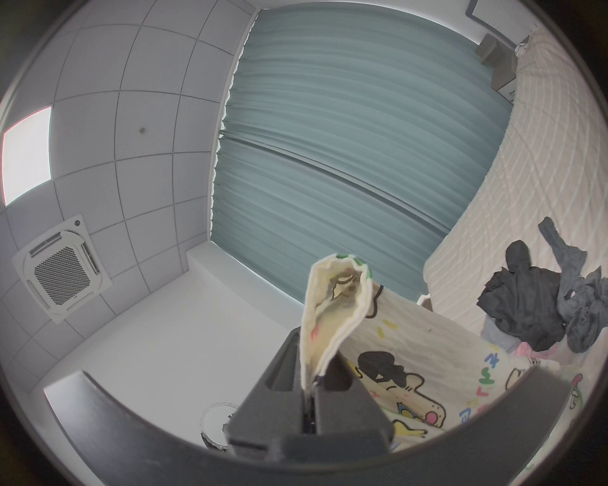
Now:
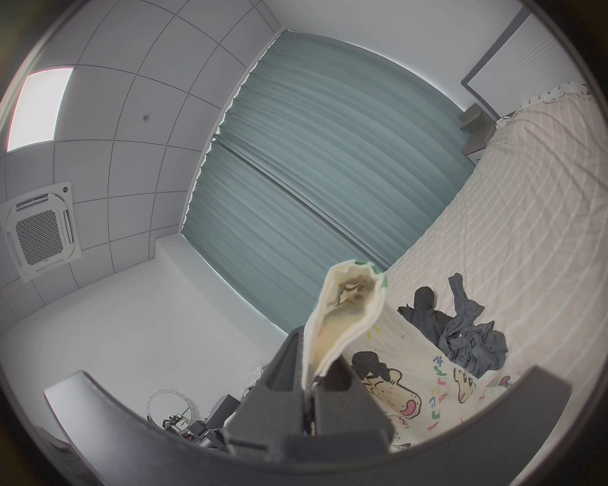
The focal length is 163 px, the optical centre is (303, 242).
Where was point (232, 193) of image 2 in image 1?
[253, 185]
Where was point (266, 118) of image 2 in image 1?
[270, 96]
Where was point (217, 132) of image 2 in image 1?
[222, 127]
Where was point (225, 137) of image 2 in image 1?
[232, 129]
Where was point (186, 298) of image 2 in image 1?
[227, 305]
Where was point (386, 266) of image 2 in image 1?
[444, 230]
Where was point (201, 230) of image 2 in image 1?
[230, 232]
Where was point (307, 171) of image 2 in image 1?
[330, 138]
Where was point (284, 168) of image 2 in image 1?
[304, 142]
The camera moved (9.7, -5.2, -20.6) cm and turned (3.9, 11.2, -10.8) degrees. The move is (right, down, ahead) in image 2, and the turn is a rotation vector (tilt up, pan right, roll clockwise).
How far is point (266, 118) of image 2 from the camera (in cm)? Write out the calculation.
Same point in image 1: (270, 96)
Lens distortion: too large to triangulate
Depth by eye ≈ 148.3 cm
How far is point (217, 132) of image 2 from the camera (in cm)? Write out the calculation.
Same point in image 1: (222, 127)
Lens distortion: too large to triangulate
Depth by eye ≈ 169.6 cm
